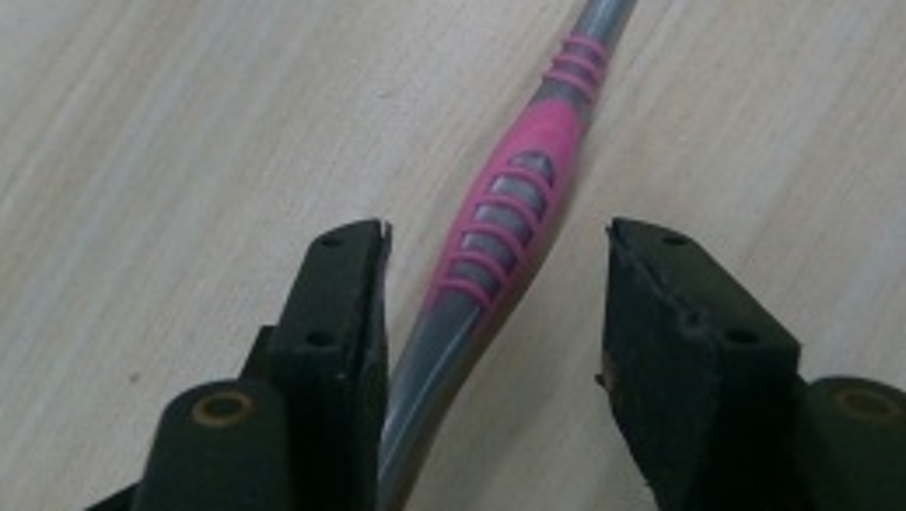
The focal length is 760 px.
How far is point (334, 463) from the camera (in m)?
0.073
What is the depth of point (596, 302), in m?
0.126
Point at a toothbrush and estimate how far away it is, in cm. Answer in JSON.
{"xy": [519, 201], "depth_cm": 12.3}
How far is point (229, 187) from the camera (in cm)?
13.5
